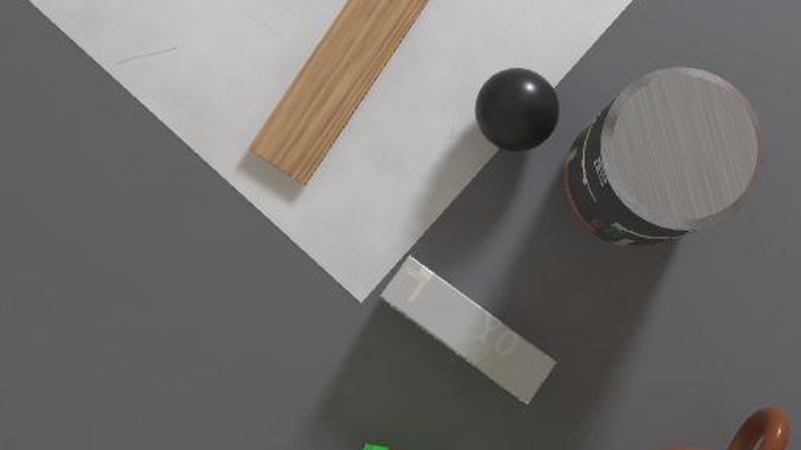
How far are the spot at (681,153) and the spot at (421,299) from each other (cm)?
15 centimetres.
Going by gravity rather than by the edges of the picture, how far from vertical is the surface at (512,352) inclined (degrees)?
90°.
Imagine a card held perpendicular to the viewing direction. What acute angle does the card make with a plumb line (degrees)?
86°.
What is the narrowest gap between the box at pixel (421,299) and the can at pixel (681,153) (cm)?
6 centimetres.
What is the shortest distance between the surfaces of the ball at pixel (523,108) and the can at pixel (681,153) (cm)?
1 centimetre.
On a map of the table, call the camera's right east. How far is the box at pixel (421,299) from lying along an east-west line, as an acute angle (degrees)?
36°.
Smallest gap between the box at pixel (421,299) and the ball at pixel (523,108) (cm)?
7 centimetres.
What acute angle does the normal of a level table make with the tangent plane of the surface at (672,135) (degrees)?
90°.
